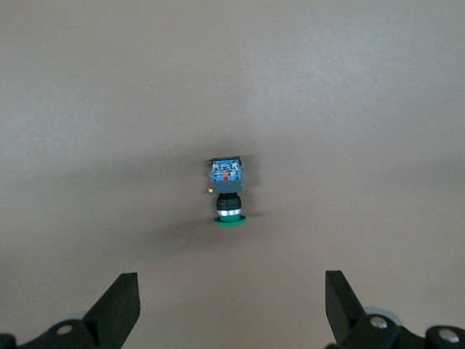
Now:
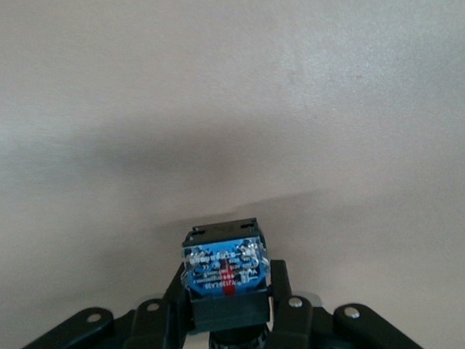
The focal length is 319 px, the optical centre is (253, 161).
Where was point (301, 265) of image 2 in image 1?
[252, 180]
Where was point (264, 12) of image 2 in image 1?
[237, 60]
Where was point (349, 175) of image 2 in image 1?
[276, 136]
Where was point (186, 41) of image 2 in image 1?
[202, 71]
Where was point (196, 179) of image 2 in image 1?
[204, 135]
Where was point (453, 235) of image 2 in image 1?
[328, 169]
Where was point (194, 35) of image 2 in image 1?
[206, 69]
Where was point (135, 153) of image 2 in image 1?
[176, 122]
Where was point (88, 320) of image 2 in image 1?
on the gripper
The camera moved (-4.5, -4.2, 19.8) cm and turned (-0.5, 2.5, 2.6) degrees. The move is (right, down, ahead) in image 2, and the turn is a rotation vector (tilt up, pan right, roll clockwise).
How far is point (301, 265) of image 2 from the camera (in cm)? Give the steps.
In image 1: (252, 180)
Lens distortion: small
Without the rotation = (252, 180) rotated by (0.5, -2.5, -2.6) degrees = (239, 178)
Parallax in y = 178 - 265 = -87 px
Pixels from centre = 178 - 161 = 17 px
Depth = (focal length * move down - pixels from centre * move ahead) / parallax = (319 * (-4.2) - 17 * 19.8) / (-87) = (-1339.8 - 336.6) / (-87) = -1676.4 / (-87) = 19.3 cm
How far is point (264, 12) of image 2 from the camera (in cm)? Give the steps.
In image 1: (237, 60)
Lens distortion: small
Without the rotation = (237, 60) rotated by (0.5, -2.5, -2.6) degrees = (218, 58)
Parallax in x = 218 - 264 = -46 px
Pixels from centre = 218 - 253 = -35 px
Depth = (focal length * move right - pixels from centre * move ahead) / parallax = (319 * (-4.5) - (-35) * 19.8) / (-46) = (-1435.5 - (-693)) / (-46) = -742.5 / (-46) = 16.1 cm
